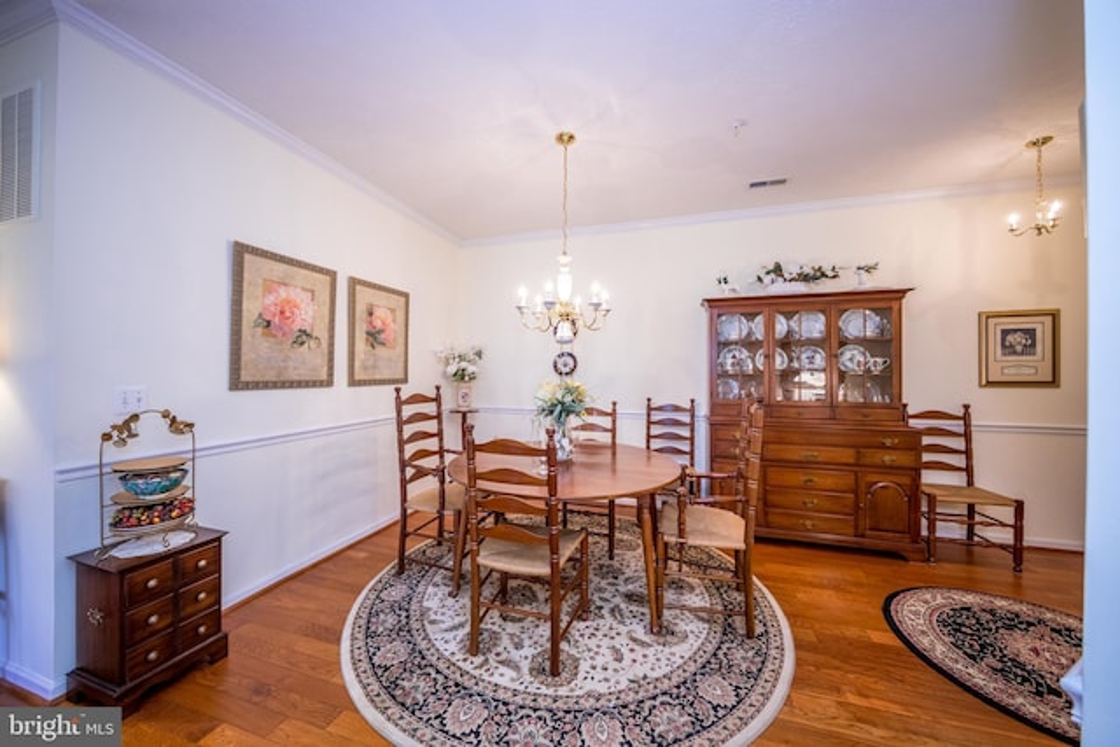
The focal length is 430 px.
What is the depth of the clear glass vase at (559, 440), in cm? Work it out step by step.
Edges: (566, 421), (566, 461)
True size ~ 24.5 cm
Apparent size = 461 - 421 = 40 px
Distance from the camera = focal length * true size / apparent size = 430 * 24.5 / 40 = 263.4 cm
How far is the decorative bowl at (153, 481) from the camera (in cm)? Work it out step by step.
Edges: (118, 480), (187, 473)
True size ~ 28.8 cm
Apparent size = sqrt((187 - 118)**2 + (480 - 473)**2) = 69 px
Distance from the camera = focal length * true size / apparent size = 430 * 28.8 / 69 = 179.5 cm
